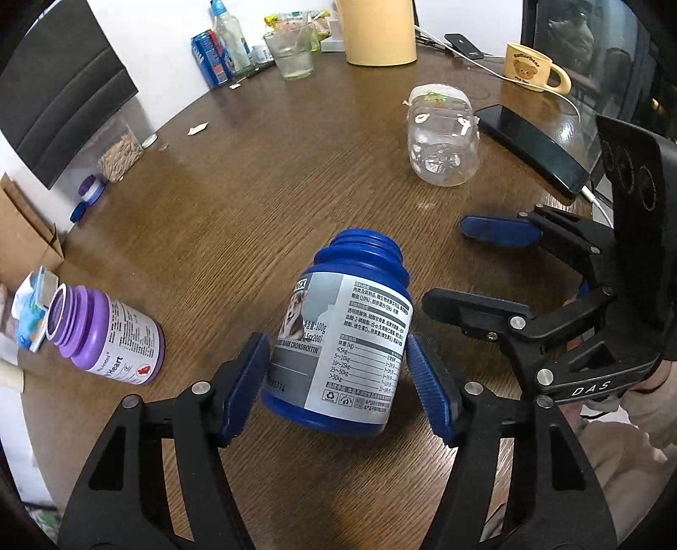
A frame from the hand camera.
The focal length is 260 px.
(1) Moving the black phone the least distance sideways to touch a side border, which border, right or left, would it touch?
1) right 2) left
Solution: 1
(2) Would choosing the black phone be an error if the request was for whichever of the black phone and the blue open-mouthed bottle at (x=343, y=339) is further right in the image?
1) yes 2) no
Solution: 2
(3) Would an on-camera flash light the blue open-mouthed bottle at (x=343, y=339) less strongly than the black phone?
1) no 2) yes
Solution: 1
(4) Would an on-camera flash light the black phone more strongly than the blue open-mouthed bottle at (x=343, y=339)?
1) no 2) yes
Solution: 1
